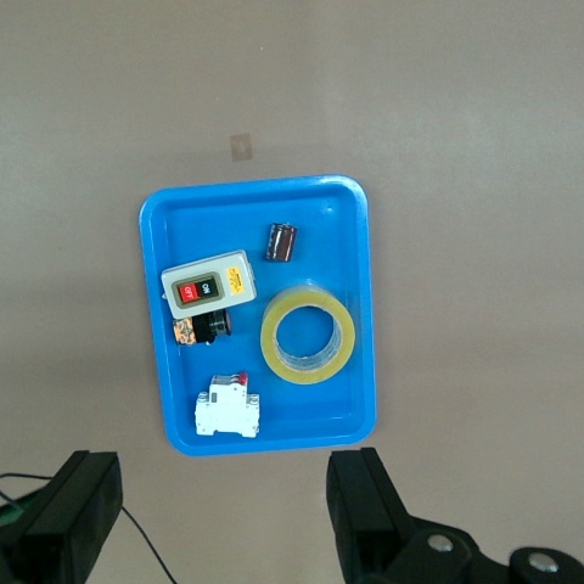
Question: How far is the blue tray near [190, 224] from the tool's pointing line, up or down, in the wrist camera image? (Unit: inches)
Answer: 4.5 in up

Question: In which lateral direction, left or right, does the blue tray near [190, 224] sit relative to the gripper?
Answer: left

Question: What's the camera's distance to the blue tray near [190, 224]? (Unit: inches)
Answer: 22.4 in

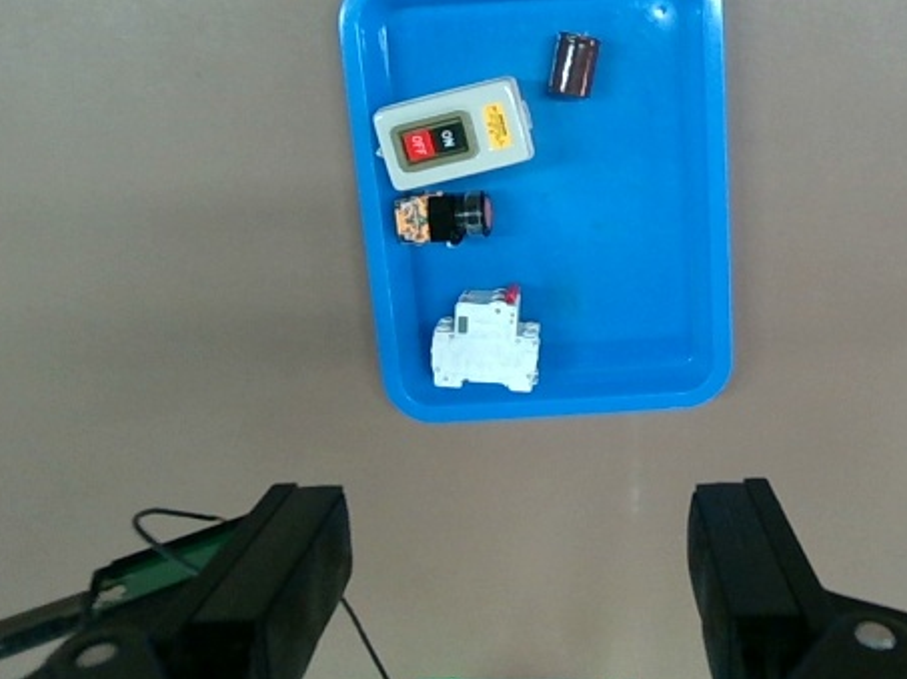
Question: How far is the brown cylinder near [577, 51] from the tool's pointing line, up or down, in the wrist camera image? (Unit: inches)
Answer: 6.0 in up

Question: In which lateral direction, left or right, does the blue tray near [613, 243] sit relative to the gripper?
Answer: right

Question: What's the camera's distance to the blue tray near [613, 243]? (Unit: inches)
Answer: 23.2 in

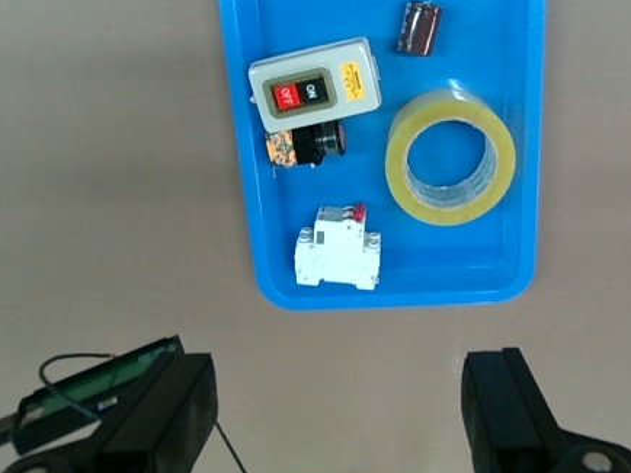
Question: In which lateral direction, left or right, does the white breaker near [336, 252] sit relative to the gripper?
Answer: left

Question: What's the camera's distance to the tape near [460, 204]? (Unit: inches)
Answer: 19.4 in

